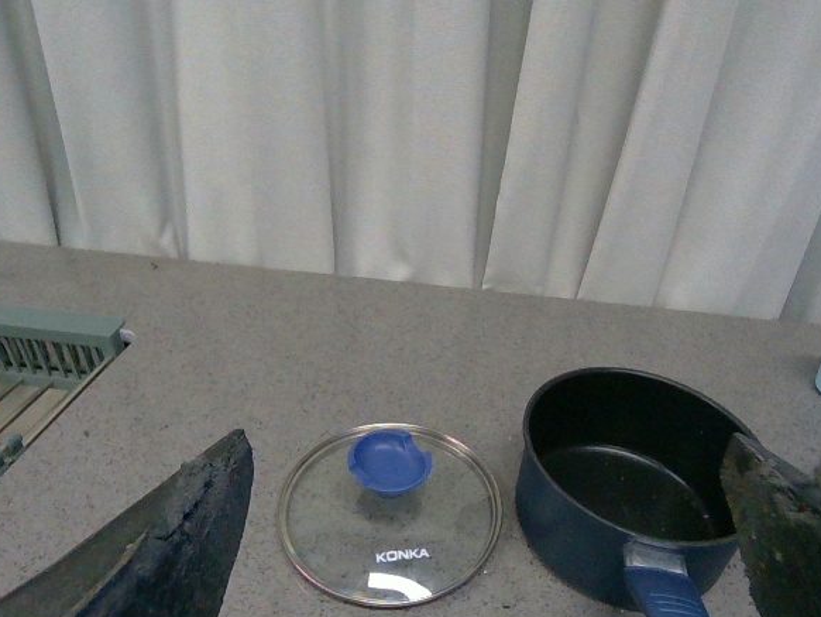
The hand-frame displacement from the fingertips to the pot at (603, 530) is 9.0cm to the right, 18.7cm down and 15.0cm forward.
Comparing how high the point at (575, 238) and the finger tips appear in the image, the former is higher.
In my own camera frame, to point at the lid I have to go down.
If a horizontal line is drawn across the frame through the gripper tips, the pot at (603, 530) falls below it.
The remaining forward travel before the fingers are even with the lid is 22.2cm.
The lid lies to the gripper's left.
